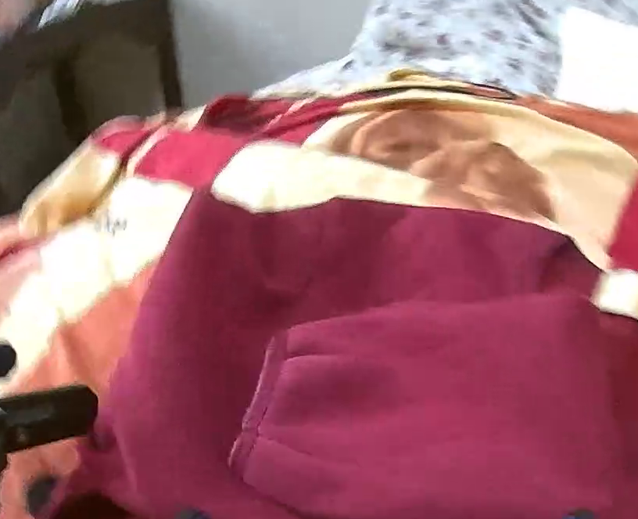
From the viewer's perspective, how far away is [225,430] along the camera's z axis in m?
0.176

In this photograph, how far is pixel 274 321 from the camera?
0.219m

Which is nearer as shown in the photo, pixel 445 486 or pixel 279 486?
pixel 445 486

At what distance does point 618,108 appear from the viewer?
60.0cm

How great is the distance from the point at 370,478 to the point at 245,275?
11.8 centimetres

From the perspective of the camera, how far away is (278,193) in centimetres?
30.7

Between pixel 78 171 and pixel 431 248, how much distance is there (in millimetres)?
343

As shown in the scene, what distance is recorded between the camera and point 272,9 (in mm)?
1394

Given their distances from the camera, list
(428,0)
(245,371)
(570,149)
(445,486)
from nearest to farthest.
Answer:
1. (445,486)
2. (245,371)
3. (570,149)
4. (428,0)

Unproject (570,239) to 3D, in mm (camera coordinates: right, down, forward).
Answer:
(121, -15, 215)

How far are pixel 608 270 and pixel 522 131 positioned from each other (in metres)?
0.204

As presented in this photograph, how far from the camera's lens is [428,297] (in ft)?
0.729

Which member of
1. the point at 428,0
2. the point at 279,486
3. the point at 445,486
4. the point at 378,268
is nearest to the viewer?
the point at 445,486

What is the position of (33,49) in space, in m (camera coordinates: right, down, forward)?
(-0.895, -0.721, 1.233)

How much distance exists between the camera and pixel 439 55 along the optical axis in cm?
84.4

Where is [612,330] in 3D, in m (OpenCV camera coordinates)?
(0.126, 0.025, 0.180)

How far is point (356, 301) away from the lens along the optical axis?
0.235 m

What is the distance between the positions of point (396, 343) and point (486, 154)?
24.0cm

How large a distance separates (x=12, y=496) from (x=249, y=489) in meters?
0.136

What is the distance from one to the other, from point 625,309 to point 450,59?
2.524 feet

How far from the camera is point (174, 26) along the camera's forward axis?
1620mm

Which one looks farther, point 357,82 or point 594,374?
point 357,82

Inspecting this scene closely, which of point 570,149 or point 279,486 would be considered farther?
point 570,149
